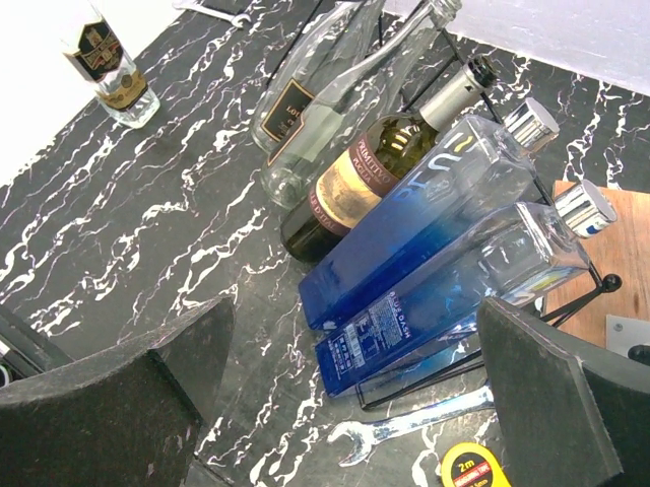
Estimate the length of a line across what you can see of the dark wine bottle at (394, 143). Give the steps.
True size ~ 29.0 cm
Edge pixels: (287, 250), (482, 56)
Size in the image = sqrt((482 - 287)**2 + (250 - 56)**2) = 275 px
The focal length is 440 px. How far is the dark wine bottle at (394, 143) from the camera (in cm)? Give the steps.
Depth = focal length * true size / size in the image = 440 * 29.0 / 275 = 46.4 cm
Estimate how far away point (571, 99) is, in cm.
63.1
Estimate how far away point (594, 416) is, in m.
0.076
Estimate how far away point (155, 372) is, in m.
0.093
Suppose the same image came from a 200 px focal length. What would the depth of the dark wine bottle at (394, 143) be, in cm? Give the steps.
Depth = focal length * true size / size in the image = 200 * 29.0 / 275 = 21.1 cm
